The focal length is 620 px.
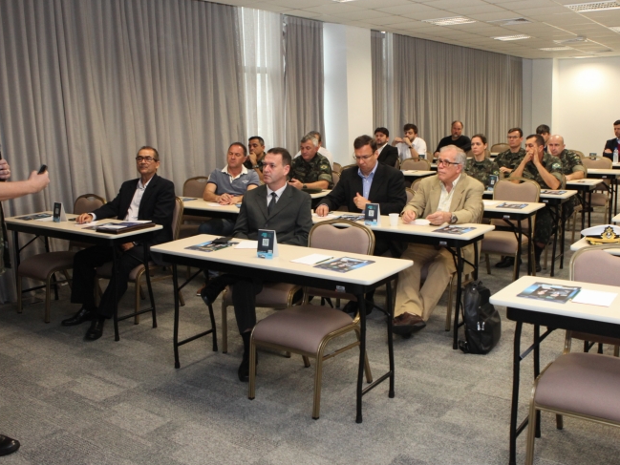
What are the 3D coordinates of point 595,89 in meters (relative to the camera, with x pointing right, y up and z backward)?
(7.41, 3.72, -16.03)

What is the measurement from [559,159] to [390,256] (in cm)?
309

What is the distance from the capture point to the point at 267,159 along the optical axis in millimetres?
4059

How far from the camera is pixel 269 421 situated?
10.2 ft

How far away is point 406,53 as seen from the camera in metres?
10.9

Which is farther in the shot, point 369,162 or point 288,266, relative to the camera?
point 369,162

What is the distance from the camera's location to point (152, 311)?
15.4ft

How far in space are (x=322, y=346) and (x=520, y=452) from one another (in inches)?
39.2

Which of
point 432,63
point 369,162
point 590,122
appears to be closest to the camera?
point 369,162

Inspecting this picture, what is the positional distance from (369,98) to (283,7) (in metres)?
2.60

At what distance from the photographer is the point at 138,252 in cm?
464

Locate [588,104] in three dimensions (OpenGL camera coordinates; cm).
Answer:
(730, 335, -1617)

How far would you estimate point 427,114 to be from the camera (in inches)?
465

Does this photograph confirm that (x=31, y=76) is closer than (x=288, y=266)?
No

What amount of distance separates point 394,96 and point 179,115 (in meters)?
4.83

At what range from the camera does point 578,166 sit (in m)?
7.26

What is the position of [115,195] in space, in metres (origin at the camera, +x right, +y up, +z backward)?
(-2.01, 0.38, -6.48)

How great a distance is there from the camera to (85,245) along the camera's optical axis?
547 cm

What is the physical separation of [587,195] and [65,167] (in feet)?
20.8

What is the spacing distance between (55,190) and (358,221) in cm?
313

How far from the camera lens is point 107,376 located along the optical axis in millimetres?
3758

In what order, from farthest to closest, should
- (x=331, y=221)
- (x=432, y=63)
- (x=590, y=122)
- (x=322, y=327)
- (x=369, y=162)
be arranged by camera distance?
(x=590, y=122) > (x=432, y=63) > (x=369, y=162) > (x=331, y=221) > (x=322, y=327)

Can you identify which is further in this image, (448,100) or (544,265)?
(448,100)
